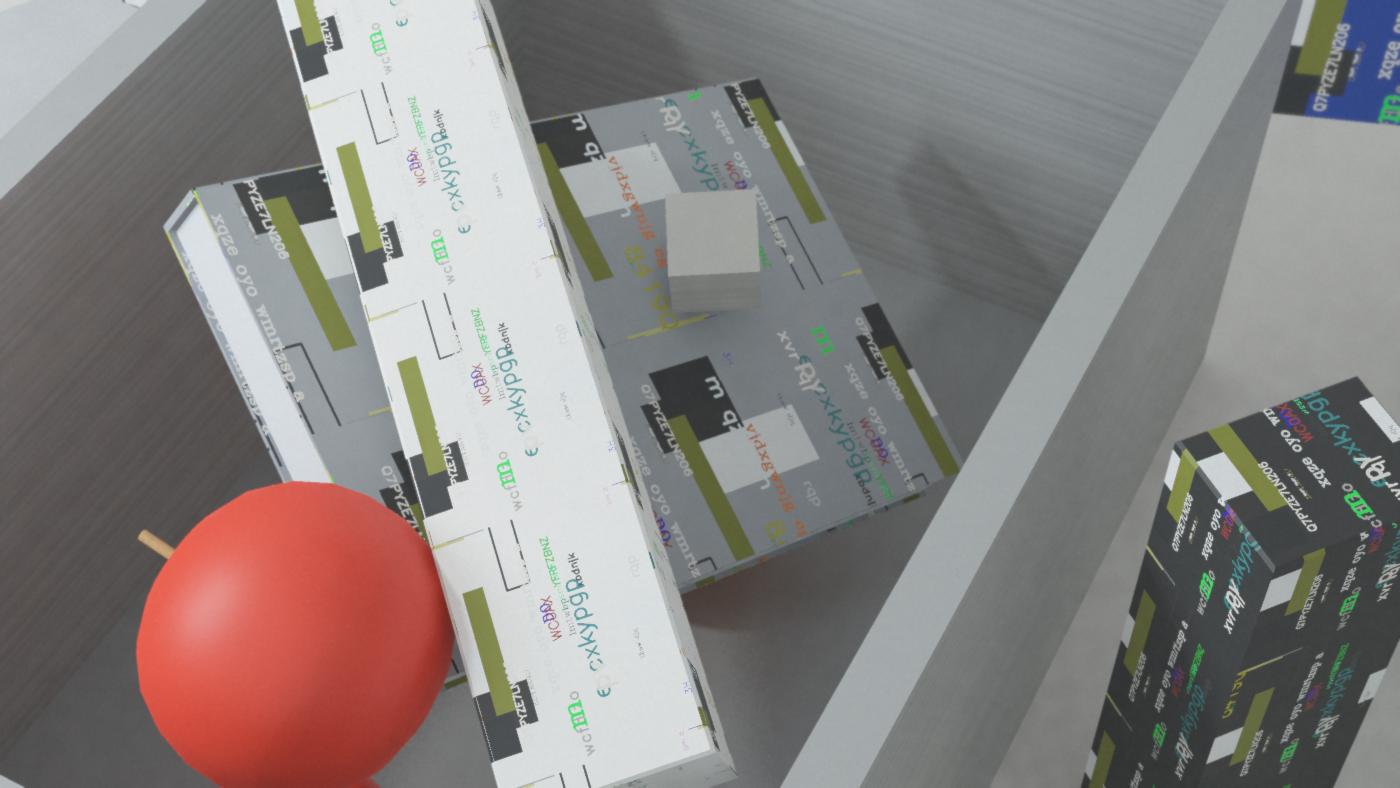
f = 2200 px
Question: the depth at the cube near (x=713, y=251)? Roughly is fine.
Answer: About 561 mm.

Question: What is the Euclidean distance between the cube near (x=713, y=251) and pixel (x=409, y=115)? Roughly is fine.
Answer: About 101 mm.

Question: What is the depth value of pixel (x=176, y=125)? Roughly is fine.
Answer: About 578 mm.

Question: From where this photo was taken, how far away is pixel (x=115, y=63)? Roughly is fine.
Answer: About 553 mm.

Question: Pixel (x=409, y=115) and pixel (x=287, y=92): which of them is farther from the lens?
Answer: Pixel (x=287, y=92).

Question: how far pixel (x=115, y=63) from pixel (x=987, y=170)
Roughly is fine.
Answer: About 273 mm.

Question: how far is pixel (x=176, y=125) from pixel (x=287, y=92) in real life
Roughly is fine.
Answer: About 51 mm.

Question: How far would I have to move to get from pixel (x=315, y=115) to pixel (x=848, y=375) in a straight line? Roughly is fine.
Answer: About 179 mm.

